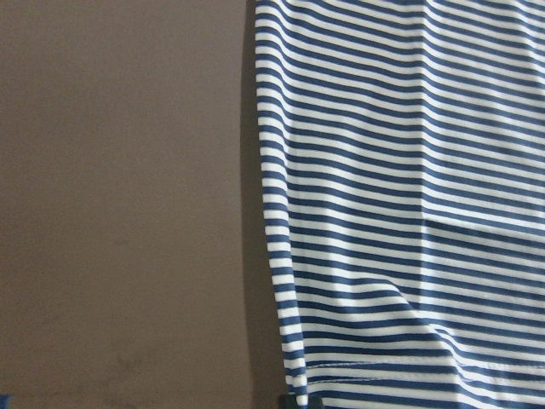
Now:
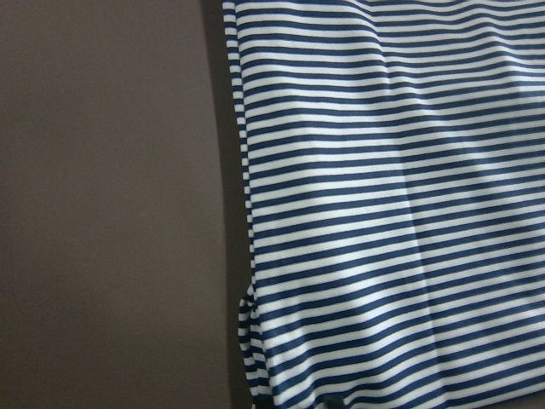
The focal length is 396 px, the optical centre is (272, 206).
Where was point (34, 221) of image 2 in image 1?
out of view
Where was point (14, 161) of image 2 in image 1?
out of view
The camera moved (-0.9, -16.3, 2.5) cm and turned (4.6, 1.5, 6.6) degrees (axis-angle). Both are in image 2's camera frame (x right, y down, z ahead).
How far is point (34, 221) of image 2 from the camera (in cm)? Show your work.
In image 1: out of view, so can't triangulate
Depth by eye ≈ 16.6 cm
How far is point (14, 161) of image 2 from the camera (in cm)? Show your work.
In image 1: out of view, so can't triangulate
Depth by eye ≈ 16.9 cm
